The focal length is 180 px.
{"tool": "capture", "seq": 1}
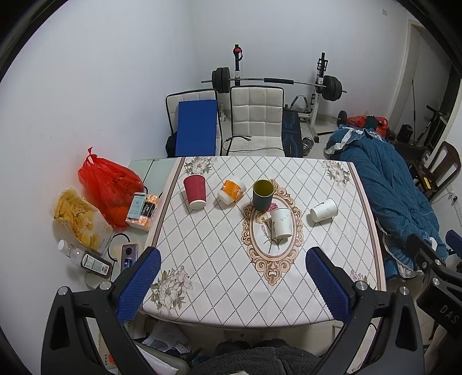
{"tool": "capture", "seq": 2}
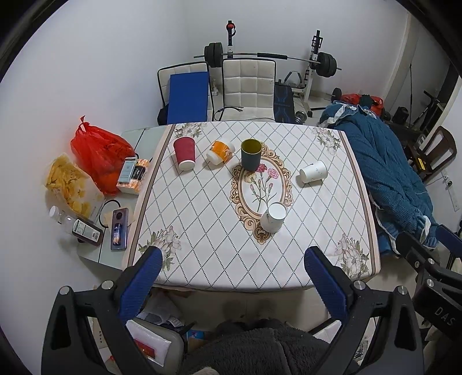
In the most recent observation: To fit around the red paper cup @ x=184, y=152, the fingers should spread 73 millimeters.
